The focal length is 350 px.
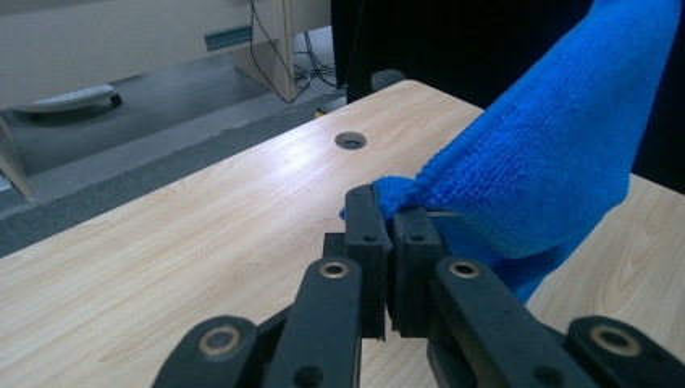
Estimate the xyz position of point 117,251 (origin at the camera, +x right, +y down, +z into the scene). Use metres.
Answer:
(-0.246, 0.064, 0.381)

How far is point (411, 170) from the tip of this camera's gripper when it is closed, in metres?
0.398

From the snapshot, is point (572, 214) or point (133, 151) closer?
point (572, 214)

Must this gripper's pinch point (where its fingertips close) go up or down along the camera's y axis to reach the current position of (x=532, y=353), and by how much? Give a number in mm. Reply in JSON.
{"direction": "down", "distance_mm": 16}

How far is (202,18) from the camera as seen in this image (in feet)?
4.423

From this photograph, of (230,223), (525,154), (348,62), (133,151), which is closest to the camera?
(525,154)

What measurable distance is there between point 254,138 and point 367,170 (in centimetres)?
115.1

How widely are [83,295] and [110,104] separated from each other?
1724 mm

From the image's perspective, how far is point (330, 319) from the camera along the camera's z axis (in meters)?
0.058

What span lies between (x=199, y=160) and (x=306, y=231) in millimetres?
1159

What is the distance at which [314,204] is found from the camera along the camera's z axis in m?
0.442

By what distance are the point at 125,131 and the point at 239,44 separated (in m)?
0.649

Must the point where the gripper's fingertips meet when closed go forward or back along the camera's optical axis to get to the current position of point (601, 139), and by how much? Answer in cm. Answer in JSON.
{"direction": "forward", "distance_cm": 2.2}

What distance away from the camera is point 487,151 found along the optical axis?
10.2 cm

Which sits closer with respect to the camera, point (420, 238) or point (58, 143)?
point (420, 238)

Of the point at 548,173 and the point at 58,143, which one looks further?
the point at 58,143

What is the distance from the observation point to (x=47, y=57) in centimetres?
110.7

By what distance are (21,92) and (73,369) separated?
1.239 m

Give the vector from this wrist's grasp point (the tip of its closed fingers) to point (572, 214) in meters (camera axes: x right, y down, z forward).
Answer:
(0.085, 0.002, 0.032)

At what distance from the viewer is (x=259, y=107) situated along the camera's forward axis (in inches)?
68.60

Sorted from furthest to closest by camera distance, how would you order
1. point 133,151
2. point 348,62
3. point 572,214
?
point 348,62
point 133,151
point 572,214

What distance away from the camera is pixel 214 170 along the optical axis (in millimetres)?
486

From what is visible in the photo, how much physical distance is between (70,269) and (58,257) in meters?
0.025

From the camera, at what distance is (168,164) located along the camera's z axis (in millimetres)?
1399

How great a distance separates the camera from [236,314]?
1.088ft

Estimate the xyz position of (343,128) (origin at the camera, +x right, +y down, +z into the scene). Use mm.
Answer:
(3, -106, 573)

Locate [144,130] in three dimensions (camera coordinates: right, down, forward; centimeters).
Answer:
(-88.8, -28.5, 157.2)
